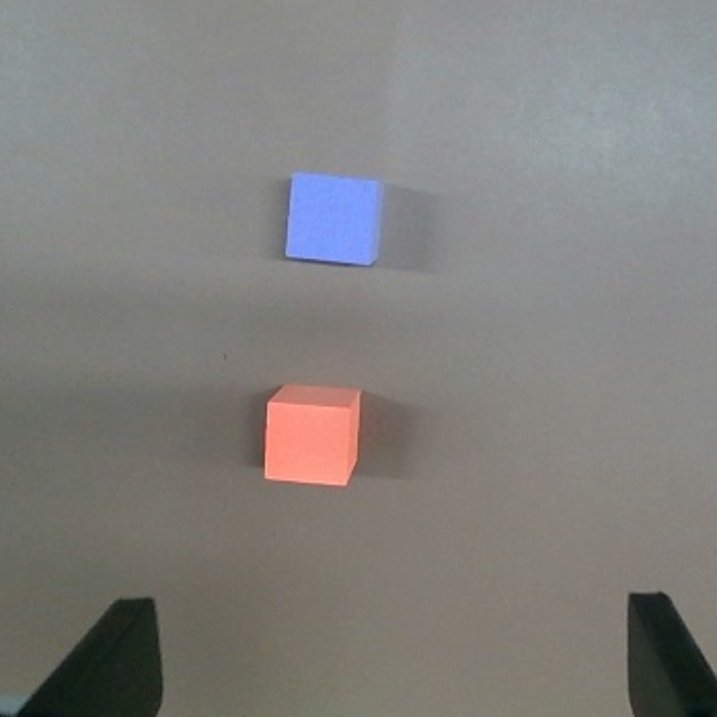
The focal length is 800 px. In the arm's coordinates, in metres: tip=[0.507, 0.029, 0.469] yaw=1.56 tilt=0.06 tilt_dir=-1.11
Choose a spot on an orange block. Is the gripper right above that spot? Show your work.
Orange block: pixel (311, 438)
Going straight down, the gripper lands at: (456, 311)
Offset right in the image ≈ -0.107 m
Offset up in the image ≈ -0.087 m
Image right, in the arm's axes = (cos(yaw), sin(yaw)) = (cos(1.56), sin(1.56)) = (0.011, 1.000)
Image up, in the arm's axes = (-sin(yaw), cos(yaw)) = (-1.000, 0.011)
Move = offset right × image right + offset up × image up = -0.107 × (0.011, 1.000) + (-0.087) × (-1.000, 0.011) = (0.086, -0.108) m
Goal = tip + move = (0.507, 0.029) + (0.086, -0.108) = (0.593, -0.079) m
Distance to move = √(0.086² + (-0.108)²) = 0.138 m
Lined up (within 0.02 m)? 0.138 ≥ 0.02, so no
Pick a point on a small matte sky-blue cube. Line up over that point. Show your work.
Small matte sky-blue cube: pixel (333, 222)
Going straight down, the gripper lands at: (456, 311)
Offset right in the image ≈ -0.084 m
Offset up in the image ≈ 0.071 m
Image right, in the arm's axes = (cos(yaw), sin(yaw)) = (cos(1.56), sin(1.56)) = (0.011, 1.000)
Image up, in the arm's axes = (-sin(yaw), cos(yaw)) = (-1.000, 0.011)
Move = offset right × image right + offset up × image up = -0.084 × (0.011, 1.000) + 0.071 × (-1.000, 0.011) = (-0.072, -0.083) m
Goal = tip + move = (0.507, 0.029) + (-0.072, -0.083) = (0.435, -0.054) m
Distance to move = √((-0.072)² + (-0.083)²) = 0.110 m
Lined up before the move (within 0.02 m)? 0.110 ≥ 0.02, so no
